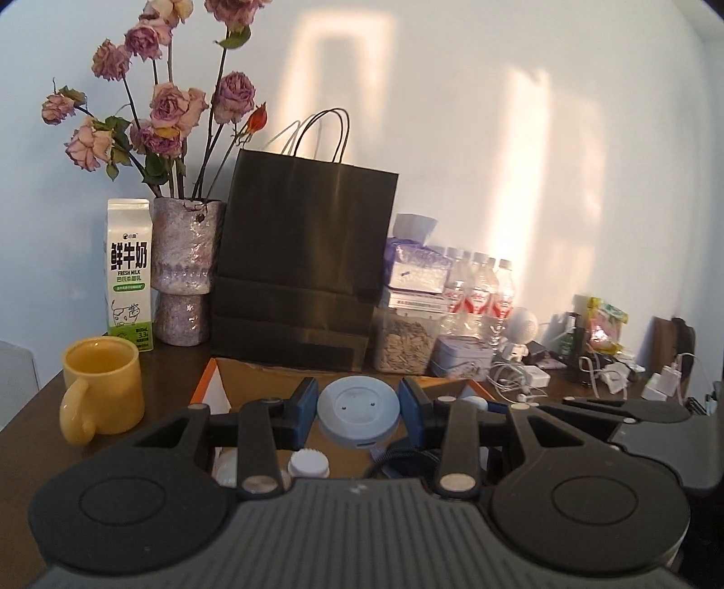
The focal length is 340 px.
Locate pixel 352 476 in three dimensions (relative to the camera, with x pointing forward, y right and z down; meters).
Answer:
(0.312, -0.008, 0.177)

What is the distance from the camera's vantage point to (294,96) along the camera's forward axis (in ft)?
1.74

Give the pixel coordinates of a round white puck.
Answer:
(359, 416)

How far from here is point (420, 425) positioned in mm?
101

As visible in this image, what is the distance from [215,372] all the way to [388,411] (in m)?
0.27

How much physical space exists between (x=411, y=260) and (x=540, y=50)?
26.07 inches

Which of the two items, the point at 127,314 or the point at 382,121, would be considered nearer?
the point at 127,314

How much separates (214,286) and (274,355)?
0.15 m

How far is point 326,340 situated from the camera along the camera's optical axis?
21.38 inches

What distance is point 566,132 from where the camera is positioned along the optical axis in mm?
633

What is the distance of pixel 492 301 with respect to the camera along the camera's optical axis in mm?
662

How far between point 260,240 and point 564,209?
687mm

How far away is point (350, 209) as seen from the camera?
0.50 meters

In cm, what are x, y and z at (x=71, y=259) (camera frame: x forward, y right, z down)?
(52.0, -61.5, -9.2)

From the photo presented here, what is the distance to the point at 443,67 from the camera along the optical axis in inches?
21.76

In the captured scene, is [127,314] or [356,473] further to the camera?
[127,314]

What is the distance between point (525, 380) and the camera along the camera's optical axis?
586 millimetres

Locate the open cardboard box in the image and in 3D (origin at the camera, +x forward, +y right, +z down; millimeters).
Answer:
(216, 388), at (336, -156, 94)

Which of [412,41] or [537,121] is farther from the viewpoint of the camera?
[537,121]
